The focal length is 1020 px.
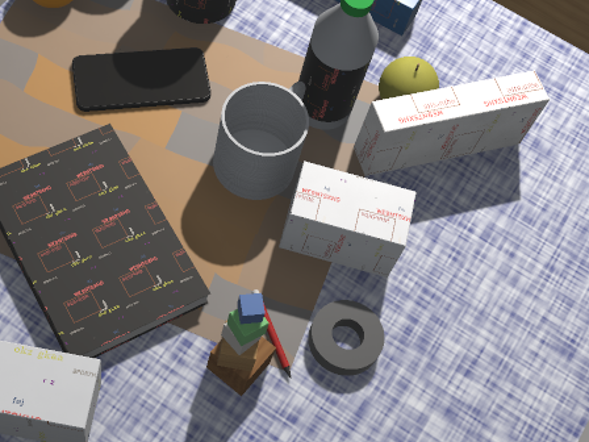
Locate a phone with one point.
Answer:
(141, 79)

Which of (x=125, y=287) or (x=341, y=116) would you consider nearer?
(x=125, y=287)

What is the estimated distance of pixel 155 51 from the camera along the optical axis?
3.683ft

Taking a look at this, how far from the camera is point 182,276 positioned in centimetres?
98.4

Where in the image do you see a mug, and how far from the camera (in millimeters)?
(260, 130), 1101 millimeters

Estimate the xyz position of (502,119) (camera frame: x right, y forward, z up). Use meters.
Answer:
(0.217, 1.083, 0.106)

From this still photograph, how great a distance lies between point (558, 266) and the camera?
42.83 inches

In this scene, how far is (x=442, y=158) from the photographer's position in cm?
112.2

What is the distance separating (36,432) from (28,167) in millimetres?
275

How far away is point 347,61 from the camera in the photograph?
1.012 meters

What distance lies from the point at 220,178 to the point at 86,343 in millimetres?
235

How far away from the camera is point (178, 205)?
1.047 metres

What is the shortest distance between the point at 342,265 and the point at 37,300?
0.309 meters

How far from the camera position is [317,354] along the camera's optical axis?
38.68 inches

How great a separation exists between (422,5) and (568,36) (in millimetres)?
273

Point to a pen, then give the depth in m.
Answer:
[276, 342], 0.986 m

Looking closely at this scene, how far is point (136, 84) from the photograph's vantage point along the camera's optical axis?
1.098 meters

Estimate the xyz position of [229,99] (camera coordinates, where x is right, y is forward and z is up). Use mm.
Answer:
(-65, 1012, 121)
